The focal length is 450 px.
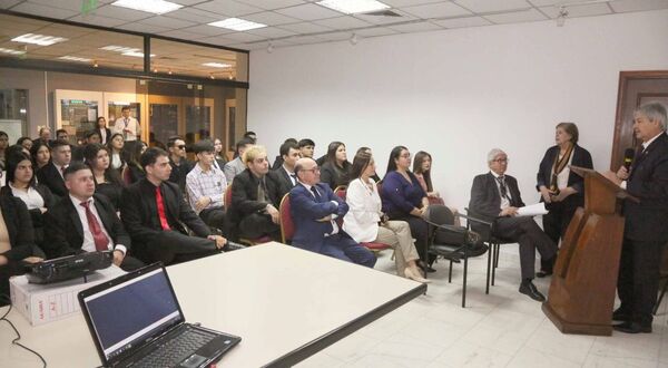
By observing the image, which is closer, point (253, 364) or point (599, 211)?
point (253, 364)

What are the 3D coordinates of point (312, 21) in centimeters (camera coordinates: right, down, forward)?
(-29, -215, 591)

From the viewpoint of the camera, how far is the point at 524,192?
18.3 ft

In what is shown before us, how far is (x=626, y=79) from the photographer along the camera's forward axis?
490 centimetres

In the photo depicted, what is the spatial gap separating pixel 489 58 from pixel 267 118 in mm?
4066

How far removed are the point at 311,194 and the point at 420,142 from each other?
10.2 ft

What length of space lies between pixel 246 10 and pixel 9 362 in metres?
4.80

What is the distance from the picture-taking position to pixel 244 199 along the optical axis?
4.09m

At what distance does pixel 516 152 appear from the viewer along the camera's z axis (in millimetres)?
5605

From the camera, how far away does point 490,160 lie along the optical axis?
15.3 feet

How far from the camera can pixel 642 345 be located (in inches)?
129

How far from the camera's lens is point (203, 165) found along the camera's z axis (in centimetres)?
482

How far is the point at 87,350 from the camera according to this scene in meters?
1.47

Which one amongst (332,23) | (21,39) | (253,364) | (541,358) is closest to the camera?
(253,364)

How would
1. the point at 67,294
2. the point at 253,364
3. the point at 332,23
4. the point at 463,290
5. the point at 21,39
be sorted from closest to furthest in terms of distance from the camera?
the point at 253,364 < the point at 67,294 < the point at 463,290 < the point at 332,23 < the point at 21,39

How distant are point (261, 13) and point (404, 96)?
2.32 m

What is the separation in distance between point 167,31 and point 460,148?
15.5 ft

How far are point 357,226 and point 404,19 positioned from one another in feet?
9.81

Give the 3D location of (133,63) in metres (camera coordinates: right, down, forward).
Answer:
(-3.68, -2.21, 8.16)

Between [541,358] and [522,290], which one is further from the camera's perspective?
[522,290]

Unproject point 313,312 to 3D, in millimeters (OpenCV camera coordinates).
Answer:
(-84, 526, 1822)

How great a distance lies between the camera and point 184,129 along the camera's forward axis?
849cm

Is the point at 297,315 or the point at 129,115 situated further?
the point at 129,115
